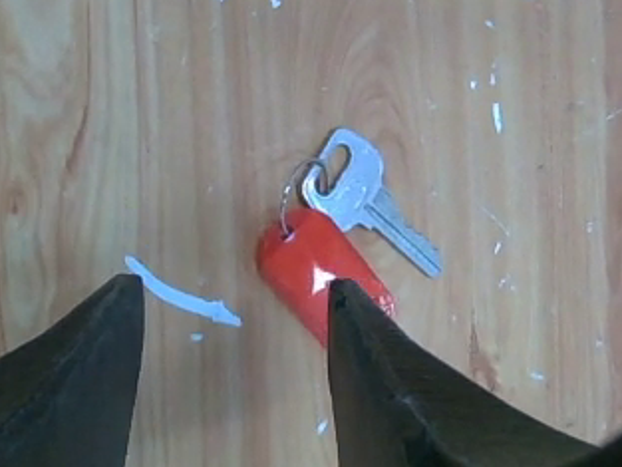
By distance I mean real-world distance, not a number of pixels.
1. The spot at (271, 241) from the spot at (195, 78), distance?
As the crow flies, the spot at (271, 241) to the spot at (195, 78) is 43mm.
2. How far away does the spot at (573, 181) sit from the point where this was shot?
The estimated depth of the spot at (573, 181) from the camera is 246mm.
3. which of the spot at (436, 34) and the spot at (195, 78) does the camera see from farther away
Checking the spot at (436, 34) against the spot at (195, 78), the farther from the camera turns out to be the spot at (436, 34).
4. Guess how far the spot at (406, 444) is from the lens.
The z-distance from the camera to the spot at (406, 444) is 74mm.
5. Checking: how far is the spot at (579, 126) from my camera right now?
The camera is separated from the spot at (579, 126) by 244mm.
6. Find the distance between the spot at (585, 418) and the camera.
The camera is separated from the spot at (585, 418) by 262mm.
